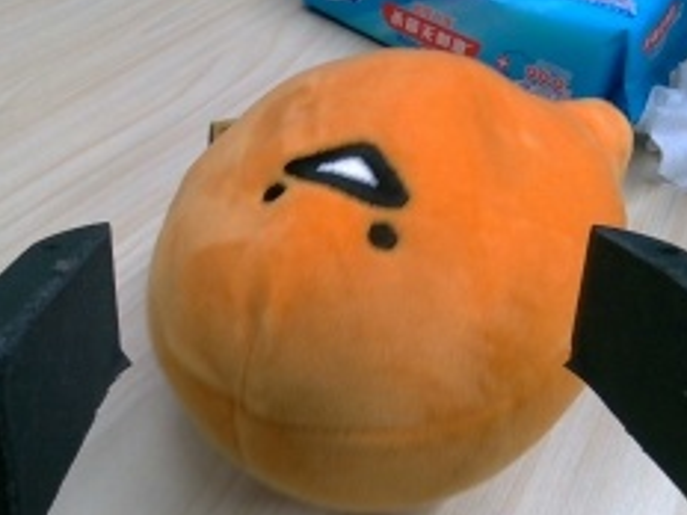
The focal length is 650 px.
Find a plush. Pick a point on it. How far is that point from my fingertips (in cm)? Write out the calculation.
Where the fingertips would meet: pixel (344, 262), depth ~ 11.4 cm
Plush: pixel (371, 279), depth ~ 12.8 cm
Forward = object depth - fingertip depth = 12.8 - 11.4 = 1.4 cm
Right of the fingertips ~ 0.7 cm
Down from the fingertips ~ 0.4 cm
Straight-line distance = sqrt(forward**2 + right**2 + down**2) = sqrt(1.4**2 + 0.7**2 + 0.4**2) = 1.6 cm
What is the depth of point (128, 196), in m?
0.27
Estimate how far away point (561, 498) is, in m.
0.20
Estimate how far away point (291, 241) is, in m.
0.13
